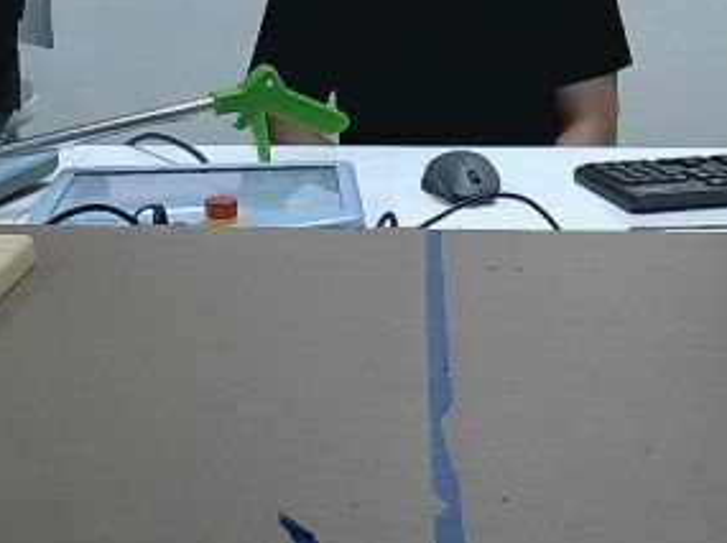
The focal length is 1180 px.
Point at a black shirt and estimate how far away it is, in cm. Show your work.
Position in the image: (452, 39)
Edge pixels: (269, 6), (618, 6)
Size in pixels = 618 − 269 = 349 px
Real size ≈ 49.8 cm
Distance = focal length × real size ÷ size in pixels = 1180 × 49.8 ÷ 349 = 168.4 cm
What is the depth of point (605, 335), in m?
0.582
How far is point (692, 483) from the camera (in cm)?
44.3
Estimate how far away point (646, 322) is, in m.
0.597
